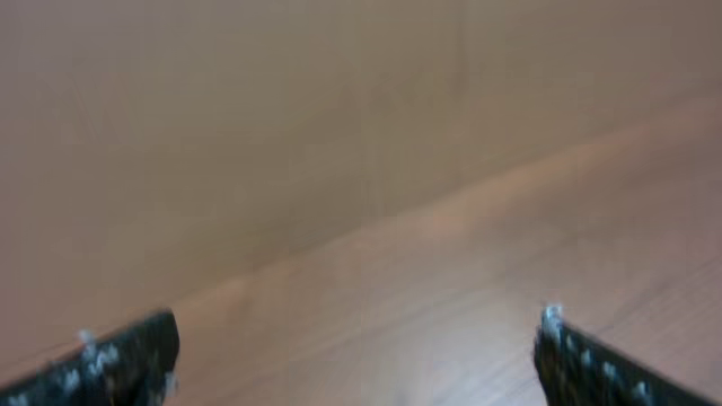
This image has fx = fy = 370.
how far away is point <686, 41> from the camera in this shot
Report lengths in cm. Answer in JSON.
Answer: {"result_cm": 56.9}
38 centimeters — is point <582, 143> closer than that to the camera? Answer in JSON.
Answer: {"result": false}
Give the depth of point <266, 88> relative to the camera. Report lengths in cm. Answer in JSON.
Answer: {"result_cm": 39.6}
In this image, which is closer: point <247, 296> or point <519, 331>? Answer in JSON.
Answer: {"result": "point <519, 331>"}
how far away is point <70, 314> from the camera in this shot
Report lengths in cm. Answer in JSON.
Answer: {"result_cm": 51.3}
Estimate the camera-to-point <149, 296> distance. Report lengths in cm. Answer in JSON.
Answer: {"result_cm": 54.1}
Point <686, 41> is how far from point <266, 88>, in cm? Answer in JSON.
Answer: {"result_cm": 64.8}
